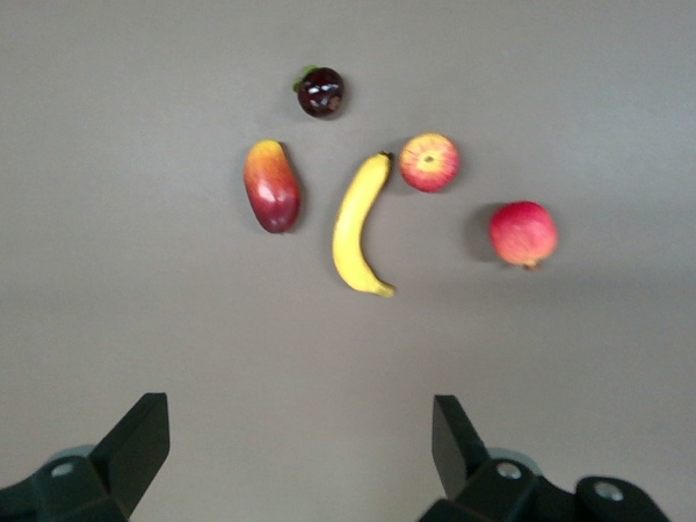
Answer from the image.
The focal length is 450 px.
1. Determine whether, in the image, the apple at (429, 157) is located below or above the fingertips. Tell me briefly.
In the image, the apple at (429, 157) is above the fingertips.
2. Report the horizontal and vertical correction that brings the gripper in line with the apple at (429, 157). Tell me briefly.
That's 13.0 cm to the right and 13.8 cm up.
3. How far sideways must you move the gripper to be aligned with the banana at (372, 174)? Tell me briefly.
Maybe 6.6 cm to the right.
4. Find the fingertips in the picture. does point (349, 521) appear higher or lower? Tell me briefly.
Point (349, 521) is lower in the picture.
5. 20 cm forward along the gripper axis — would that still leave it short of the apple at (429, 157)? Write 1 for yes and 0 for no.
1
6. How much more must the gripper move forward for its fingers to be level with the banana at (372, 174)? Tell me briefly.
41.8 cm.
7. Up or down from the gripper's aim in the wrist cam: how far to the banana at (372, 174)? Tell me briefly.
Target offset 12.0 cm up.
